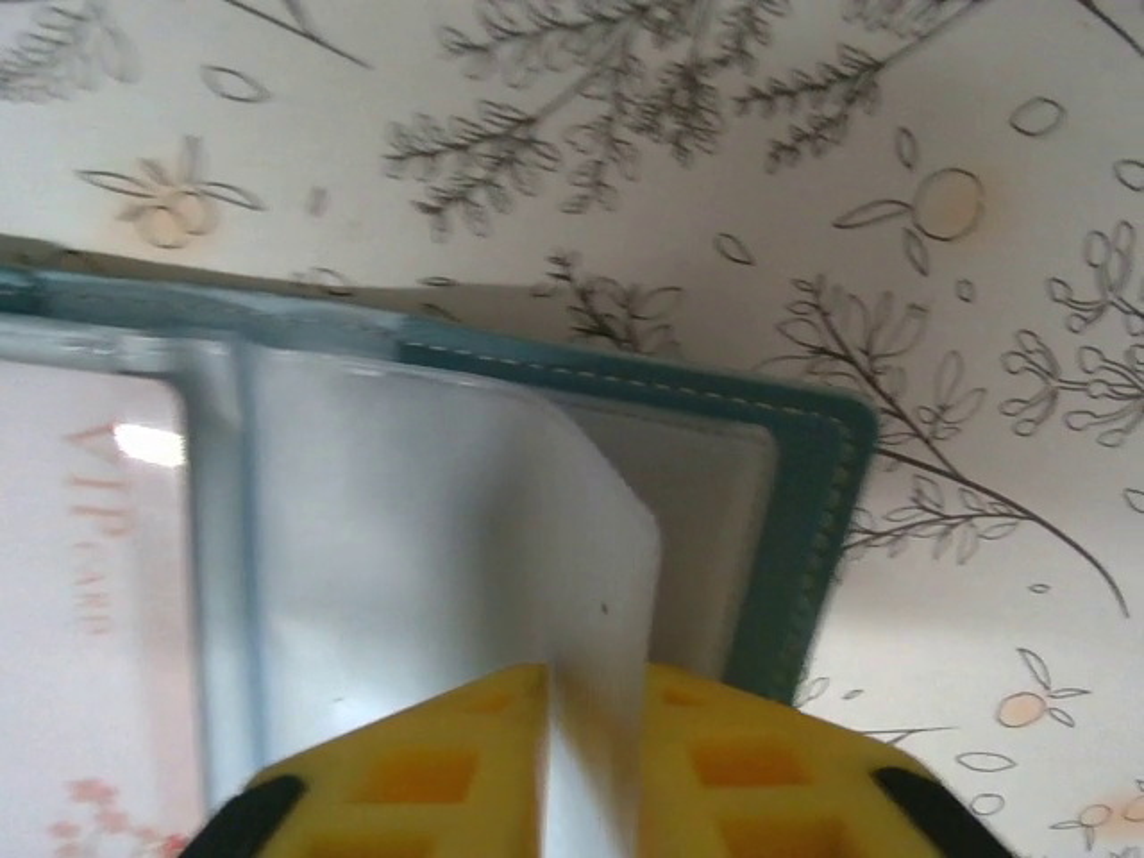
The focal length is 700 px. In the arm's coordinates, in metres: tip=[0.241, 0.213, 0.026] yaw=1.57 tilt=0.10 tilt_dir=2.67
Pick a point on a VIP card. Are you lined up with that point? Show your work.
VIP card: pixel (90, 538)
Where the gripper would land: (586, 694)
Gap right in the image ≈ -0.063 m
Gap up in the image ≈ 0.023 m
Image right, in the arm's axes = (cos(yaw), sin(yaw)) = (cos(1.57), sin(1.57)) = (0.001, 1.000)
Image up, in the arm's axes = (-sin(yaw), cos(yaw)) = (-1.000, 0.001)
Move = gap right × image right + gap up × image up = -0.063 × (0.001, 1.000) + 0.023 × (-1.000, 0.001) = (-0.023, -0.063) m
Target = tip + move = (0.241, 0.213) + (-0.023, -0.063) = (0.218, 0.150) m
Distance to move = √((-0.023)² + (-0.063)²) = 0.067 m
Lined up (within 0.02 m)? 0.067 ≥ 0.02, so no
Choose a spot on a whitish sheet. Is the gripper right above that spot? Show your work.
Whitish sheet: pixel (467, 538)
Where the gripper would land: (586, 694)
Gap right in the image ≈ -0.016 m
Gap up in the image ≈ 0.019 m
Image right, in the arm's axes = (cos(yaw), sin(yaw)) = (cos(1.57), sin(1.57)) = (0.001, 1.000)
Image up, in the arm's axes = (-sin(yaw), cos(yaw)) = (-1.000, 0.001)
Move = gap right × image right + gap up × image up = -0.016 × (0.001, 1.000) + 0.019 × (-1.000, 0.001) = (-0.019, -0.016) m
Target = tip + move = (0.241, 0.213) + (-0.019, -0.016) = (0.222, 0.197) m
Distance to move = √((-0.019)² + (-0.016)²) = 0.025 m
Lined up (within 0.02 m)? 0.025 ≥ 0.02, so no
